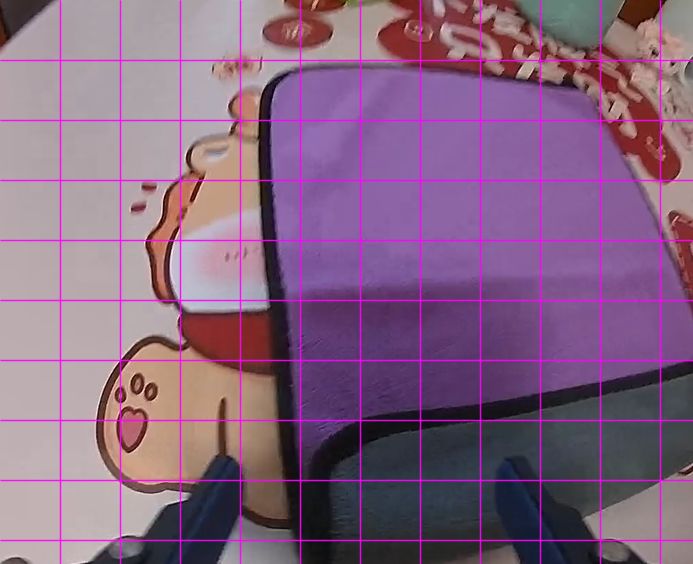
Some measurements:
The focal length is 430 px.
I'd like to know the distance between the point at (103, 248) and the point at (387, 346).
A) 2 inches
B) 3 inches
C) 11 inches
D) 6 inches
D
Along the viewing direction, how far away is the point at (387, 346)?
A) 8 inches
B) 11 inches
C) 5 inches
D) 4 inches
A
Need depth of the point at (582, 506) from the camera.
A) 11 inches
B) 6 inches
B
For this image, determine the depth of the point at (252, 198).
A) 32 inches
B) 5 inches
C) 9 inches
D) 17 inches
C
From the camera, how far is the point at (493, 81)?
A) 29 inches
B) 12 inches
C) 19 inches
B
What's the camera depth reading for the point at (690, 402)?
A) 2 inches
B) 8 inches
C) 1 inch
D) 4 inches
B
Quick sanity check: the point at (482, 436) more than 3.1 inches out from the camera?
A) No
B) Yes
B
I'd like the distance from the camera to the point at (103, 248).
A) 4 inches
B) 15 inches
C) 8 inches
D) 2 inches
C
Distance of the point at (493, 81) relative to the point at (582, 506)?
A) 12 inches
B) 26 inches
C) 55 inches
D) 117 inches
A
